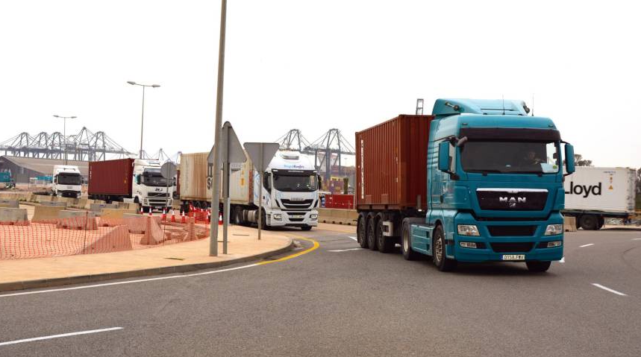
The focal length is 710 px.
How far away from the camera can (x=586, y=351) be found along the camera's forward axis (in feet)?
21.4

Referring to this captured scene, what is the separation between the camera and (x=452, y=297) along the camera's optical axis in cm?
1016

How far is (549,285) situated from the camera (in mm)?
11830

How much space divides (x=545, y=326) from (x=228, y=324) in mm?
3474

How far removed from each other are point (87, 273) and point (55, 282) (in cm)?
86

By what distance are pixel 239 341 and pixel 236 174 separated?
89.2ft

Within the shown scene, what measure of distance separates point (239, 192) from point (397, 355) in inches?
1075

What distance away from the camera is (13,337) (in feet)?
22.4

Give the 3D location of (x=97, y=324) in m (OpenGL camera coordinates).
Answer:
(-2.39, -1.56, -7.61)

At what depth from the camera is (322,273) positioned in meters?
13.3

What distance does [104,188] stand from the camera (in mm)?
54451

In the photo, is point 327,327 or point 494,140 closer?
point 327,327

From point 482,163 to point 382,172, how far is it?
5096mm

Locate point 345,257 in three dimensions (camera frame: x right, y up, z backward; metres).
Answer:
(0.60, -1.88, -16.97)

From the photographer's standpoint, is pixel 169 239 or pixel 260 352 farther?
pixel 169 239

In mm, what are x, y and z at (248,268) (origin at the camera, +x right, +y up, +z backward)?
(-1417, -1768, -13951)

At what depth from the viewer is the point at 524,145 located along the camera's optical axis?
13.1 meters

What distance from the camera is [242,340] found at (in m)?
6.84

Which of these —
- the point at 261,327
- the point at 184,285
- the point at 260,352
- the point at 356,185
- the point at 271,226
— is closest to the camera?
the point at 260,352

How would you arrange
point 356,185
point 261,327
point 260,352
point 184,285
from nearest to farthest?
1. point 260,352
2. point 261,327
3. point 184,285
4. point 356,185

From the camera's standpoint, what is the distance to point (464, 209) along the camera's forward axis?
503 inches

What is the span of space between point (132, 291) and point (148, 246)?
887 cm

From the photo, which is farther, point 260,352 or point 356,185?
point 356,185
